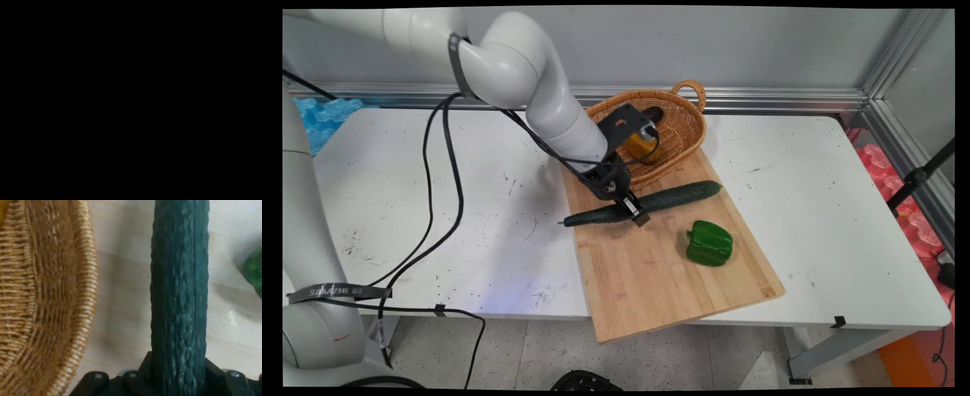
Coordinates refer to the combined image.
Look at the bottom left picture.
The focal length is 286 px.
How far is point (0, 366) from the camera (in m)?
0.217
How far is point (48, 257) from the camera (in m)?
0.225
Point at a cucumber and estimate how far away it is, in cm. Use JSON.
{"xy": [180, 294], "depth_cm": 14.4}
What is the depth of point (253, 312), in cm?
25.4
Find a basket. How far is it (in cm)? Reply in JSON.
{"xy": [31, 323], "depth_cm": 22.3}
